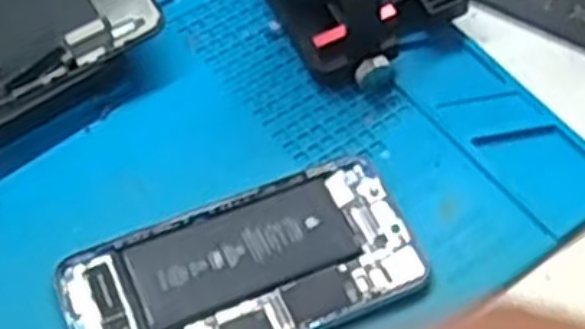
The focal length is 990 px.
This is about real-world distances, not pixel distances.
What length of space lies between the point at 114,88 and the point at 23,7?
0.06 m

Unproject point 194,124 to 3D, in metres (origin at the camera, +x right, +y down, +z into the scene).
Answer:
(-0.047, -0.019, 0.478)

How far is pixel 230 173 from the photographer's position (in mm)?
461

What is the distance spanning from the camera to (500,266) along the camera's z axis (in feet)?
1.41

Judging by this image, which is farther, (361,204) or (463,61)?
(463,61)

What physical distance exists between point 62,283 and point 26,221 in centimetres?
3.6

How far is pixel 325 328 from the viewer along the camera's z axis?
1.342 ft

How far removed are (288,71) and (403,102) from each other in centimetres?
6.0

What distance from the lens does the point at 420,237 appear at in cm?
44.0

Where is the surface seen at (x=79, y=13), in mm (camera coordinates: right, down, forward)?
(-101, -72, 475)

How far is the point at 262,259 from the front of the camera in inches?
16.82

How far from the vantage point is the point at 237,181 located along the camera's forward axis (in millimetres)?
457

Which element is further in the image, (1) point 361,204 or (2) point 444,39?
(2) point 444,39

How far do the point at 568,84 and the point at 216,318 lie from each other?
0.22m

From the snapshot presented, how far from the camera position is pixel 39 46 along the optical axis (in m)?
0.46

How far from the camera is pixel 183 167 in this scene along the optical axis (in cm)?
46.3

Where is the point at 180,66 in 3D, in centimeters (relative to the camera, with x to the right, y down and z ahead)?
(-5.6, -4.9, 49.6)

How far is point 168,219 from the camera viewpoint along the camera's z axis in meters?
0.44

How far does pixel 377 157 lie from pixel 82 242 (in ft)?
0.46

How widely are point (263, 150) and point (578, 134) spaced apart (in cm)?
15.2
